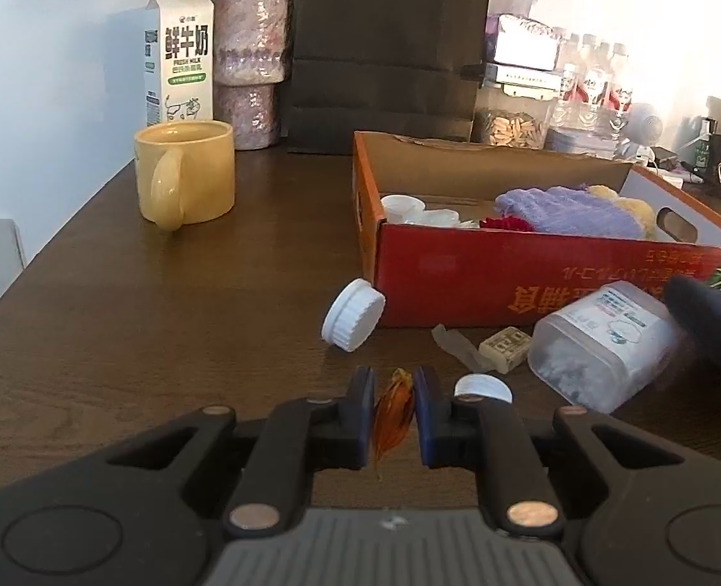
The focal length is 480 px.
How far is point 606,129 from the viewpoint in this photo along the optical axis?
0.713m

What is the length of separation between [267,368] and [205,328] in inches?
2.14

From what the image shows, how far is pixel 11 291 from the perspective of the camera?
0.294m

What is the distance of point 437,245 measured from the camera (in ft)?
0.864

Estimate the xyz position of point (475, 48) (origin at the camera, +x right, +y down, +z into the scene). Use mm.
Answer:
(152, -329, 566)

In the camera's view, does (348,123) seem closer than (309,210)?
No

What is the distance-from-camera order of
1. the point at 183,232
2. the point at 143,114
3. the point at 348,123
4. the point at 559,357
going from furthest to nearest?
the point at 143,114 → the point at 348,123 → the point at 183,232 → the point at 559,357

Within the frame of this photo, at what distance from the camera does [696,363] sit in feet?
0.902

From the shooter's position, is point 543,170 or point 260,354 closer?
point 260,354

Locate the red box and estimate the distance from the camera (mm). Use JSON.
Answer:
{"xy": [558, 282], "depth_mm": 284}

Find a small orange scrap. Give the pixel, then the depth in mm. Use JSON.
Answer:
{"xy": [393, 414], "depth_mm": 130}

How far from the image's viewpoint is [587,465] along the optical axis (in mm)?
70

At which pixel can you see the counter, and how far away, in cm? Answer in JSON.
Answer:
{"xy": [113, 320], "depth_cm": 28.2}

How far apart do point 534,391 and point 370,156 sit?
0.296 meters

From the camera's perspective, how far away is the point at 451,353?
278 millimetres

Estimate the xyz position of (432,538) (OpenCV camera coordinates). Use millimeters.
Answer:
(9, 32, 56)

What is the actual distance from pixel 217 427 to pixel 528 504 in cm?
5.7

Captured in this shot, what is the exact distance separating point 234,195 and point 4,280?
27.97 inches

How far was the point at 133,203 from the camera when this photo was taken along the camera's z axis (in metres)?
0.444

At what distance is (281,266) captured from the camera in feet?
1.171

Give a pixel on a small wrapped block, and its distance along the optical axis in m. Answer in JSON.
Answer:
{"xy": [504, 344], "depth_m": 0.270}

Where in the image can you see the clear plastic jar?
(603, 346)
